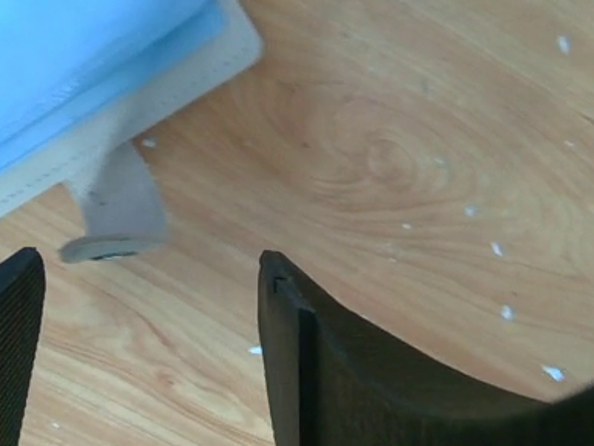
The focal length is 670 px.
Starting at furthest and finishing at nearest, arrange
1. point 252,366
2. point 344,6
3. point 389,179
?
point 252,366, point 389,179, point 344,6

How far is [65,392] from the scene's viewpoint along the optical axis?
7.89 inches

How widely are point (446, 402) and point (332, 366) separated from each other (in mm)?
18

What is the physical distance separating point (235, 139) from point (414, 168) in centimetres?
4.6

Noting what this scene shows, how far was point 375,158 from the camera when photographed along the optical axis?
0.173m

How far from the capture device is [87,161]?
0.531 feet

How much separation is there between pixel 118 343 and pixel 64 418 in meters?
0.036

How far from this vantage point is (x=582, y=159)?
0.584ft

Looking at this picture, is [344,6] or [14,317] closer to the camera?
[14,317]

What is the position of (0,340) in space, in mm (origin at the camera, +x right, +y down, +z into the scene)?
(-50, 20, 107)

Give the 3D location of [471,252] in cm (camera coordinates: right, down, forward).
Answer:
(4.5, 0.7, 18.8)

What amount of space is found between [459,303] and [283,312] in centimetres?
9.0

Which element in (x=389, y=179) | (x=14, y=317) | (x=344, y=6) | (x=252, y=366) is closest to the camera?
(x=14, y=317)

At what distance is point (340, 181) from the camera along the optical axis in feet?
0.573

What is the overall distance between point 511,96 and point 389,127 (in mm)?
29

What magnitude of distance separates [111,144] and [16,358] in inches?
2.44

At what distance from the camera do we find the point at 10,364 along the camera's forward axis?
114 millimetres

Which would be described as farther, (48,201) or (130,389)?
(130,389)

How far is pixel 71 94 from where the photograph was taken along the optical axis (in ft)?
0.500

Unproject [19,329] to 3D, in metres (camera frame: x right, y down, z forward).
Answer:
(-0.053, 0.020, 0.120)

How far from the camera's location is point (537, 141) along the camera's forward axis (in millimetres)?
174

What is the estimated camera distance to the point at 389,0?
0.154 m
